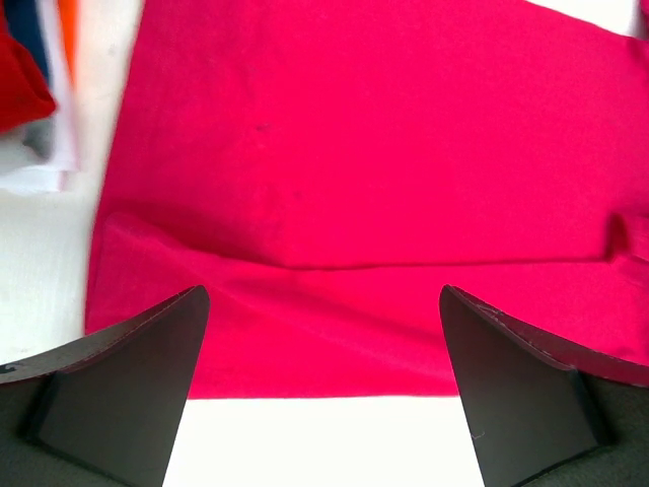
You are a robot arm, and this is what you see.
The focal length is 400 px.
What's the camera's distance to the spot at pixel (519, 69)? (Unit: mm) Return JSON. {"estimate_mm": 332}
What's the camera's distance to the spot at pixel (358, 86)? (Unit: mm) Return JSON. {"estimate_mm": 293}
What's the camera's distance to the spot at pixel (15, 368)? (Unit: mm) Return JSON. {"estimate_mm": 75}
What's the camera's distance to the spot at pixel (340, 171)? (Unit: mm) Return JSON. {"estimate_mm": 291}
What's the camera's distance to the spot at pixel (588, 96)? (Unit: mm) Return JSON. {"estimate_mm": 354}
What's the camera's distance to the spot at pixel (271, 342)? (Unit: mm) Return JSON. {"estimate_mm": 278}
